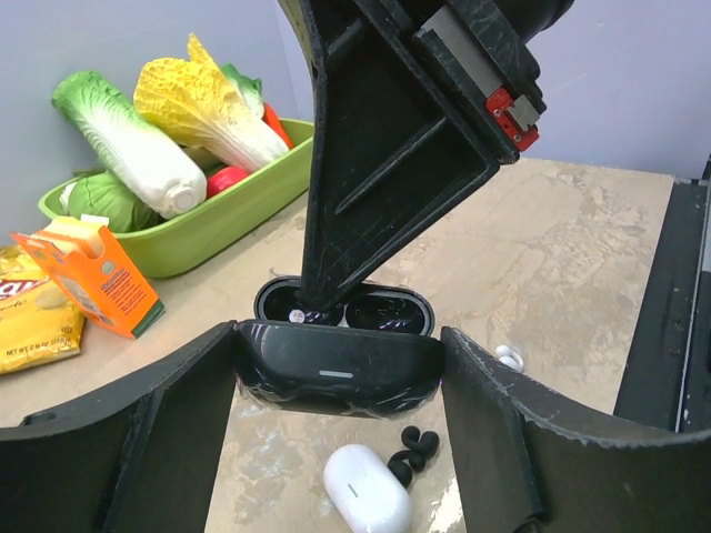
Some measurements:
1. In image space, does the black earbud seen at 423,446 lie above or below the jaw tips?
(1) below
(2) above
1
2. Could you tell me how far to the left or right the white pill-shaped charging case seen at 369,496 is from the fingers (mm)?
right: 12 mm
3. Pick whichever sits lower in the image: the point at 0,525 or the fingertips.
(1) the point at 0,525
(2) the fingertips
1
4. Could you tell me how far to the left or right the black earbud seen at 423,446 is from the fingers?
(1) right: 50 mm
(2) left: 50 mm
1
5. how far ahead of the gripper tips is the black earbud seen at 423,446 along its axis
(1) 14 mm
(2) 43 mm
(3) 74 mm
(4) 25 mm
4
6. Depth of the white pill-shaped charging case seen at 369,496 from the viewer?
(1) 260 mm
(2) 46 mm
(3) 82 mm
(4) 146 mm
1
